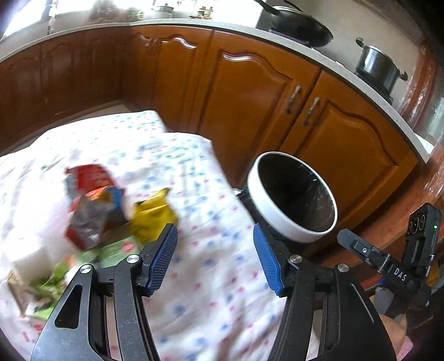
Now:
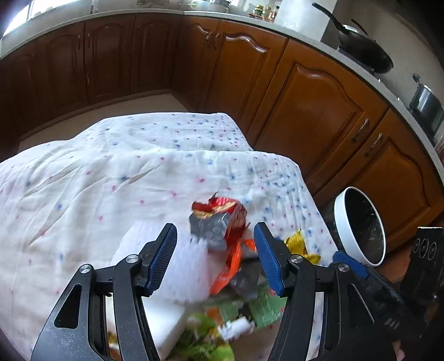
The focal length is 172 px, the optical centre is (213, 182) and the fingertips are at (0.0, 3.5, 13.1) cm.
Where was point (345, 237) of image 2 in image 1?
[262, 204]
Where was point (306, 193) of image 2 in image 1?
[207, 162]
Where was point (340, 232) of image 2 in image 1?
[255, 199]
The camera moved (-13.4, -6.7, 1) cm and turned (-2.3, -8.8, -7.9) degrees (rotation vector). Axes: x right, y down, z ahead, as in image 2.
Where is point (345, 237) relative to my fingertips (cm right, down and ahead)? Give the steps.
Match in image 1: (262, 204)
Lens distortion: too large to triangulate
Estimated depth: about 23.2 cm
Right of the camera: about 24.1 cm
Down from the camera: about 10.0 cm
From the fingertips = (right, down, depth) - fingertips = (24.1, 10.0, 23.2) - (0.0, 3.5, 13.1) = (24.1, 6.5, 10.1) cm
Between the fingers? no
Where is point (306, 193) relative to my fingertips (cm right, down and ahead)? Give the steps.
Match in image 1: (207, 162)
Lens distortion: too large to triangulate
Estimated depth: about 28.8 cm
Right of the camera: about 17.5 cm
Down from the camera: about 2.2 cm
From the fingertips = (right, down, depth) - fingertips = (17.5, 2.2, 28.8) - (0.0, 3.5, 13.1) = (17.5, -1.3, 15.7) cm
Between the fingers? no
